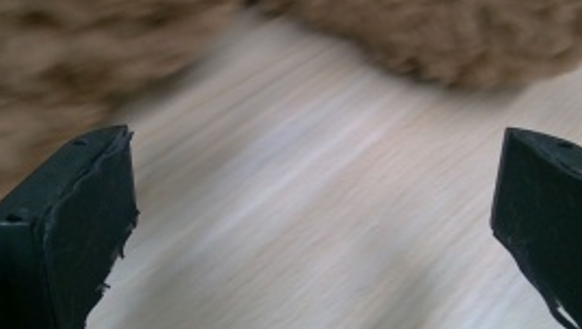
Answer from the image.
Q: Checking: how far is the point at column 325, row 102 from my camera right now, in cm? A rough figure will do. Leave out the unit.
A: 14
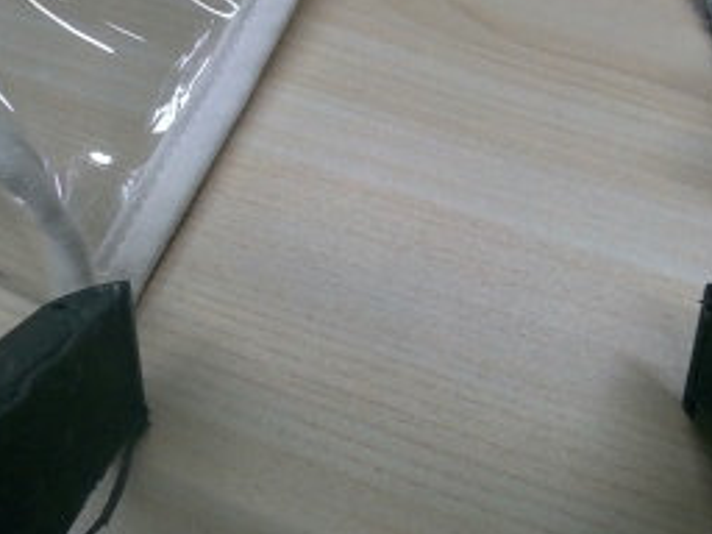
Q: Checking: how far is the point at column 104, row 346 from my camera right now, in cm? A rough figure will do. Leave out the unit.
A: 7
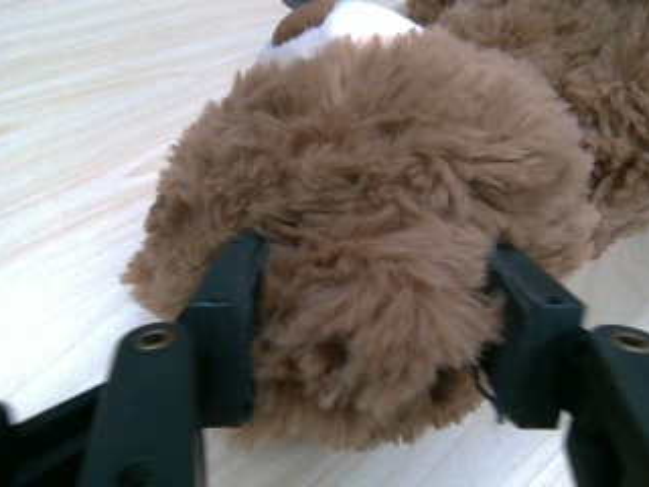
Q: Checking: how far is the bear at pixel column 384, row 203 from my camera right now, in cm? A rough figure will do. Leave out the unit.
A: 9
